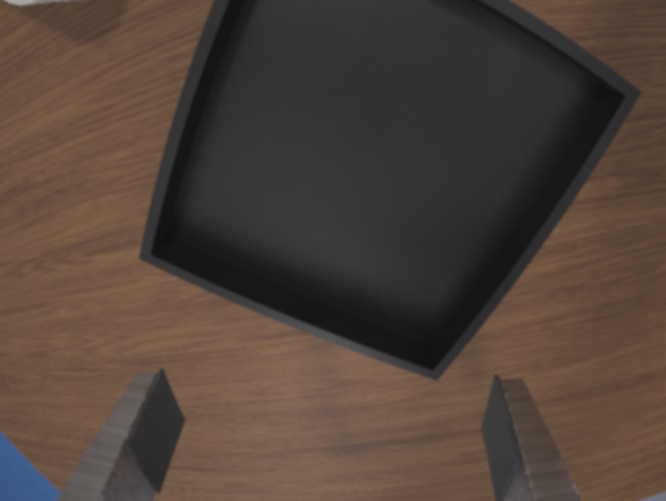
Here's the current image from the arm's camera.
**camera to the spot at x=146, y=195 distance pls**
0.230 metres

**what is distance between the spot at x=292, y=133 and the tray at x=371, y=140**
0.037 metres

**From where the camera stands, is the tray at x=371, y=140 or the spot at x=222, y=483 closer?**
The tray at x=371, y=140

